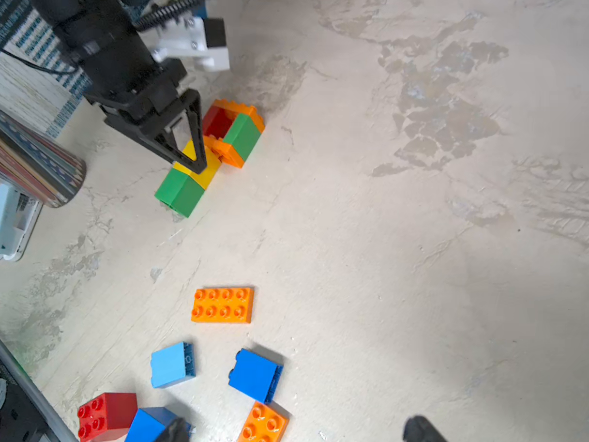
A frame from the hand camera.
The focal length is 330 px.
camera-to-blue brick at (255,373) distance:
28.7 cm
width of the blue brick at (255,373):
4.2 cm
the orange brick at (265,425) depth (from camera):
27.2 cm
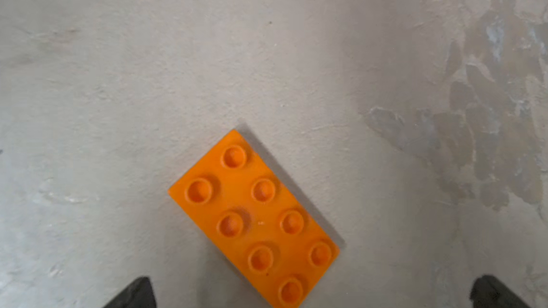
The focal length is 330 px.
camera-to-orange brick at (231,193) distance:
12.3 cm
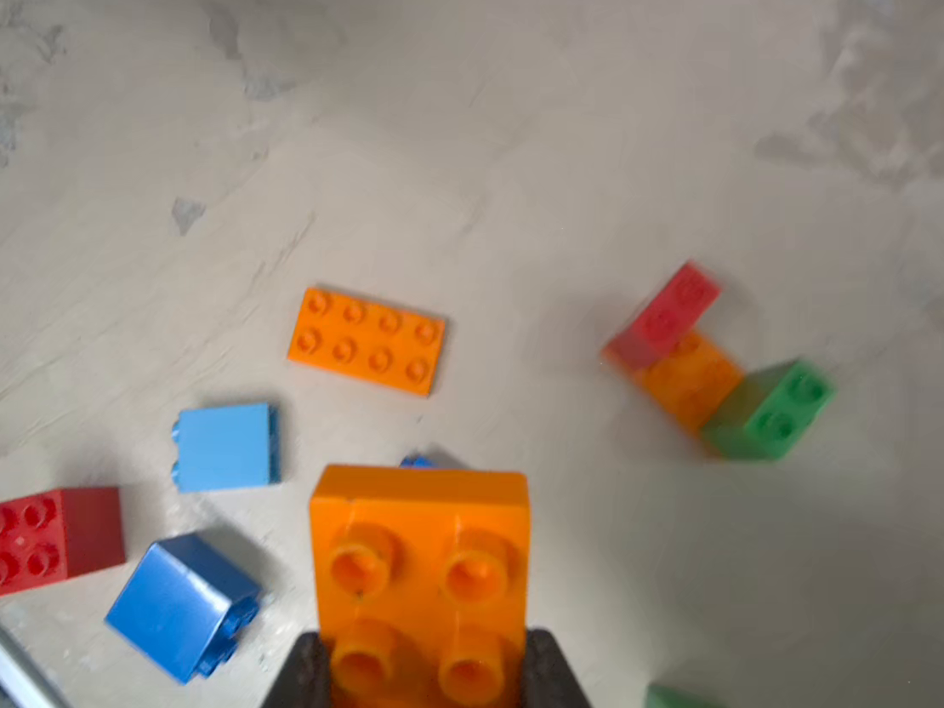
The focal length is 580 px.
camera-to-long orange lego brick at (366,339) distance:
25.0 cm
